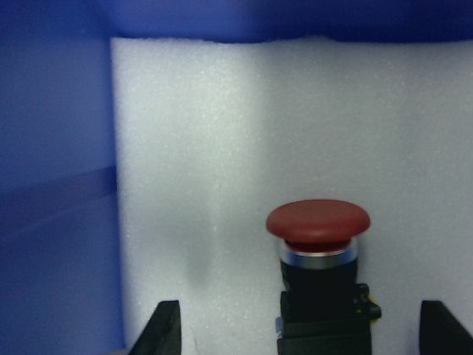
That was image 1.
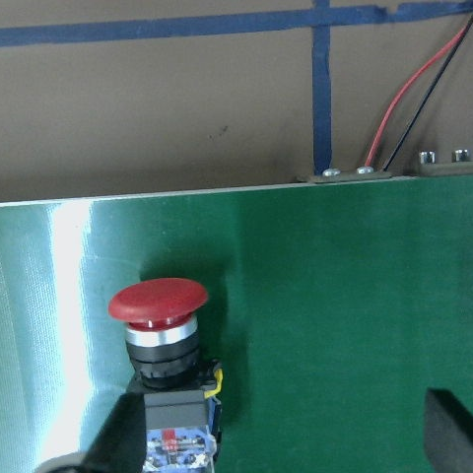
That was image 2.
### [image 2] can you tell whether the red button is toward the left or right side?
left

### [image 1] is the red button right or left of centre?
right

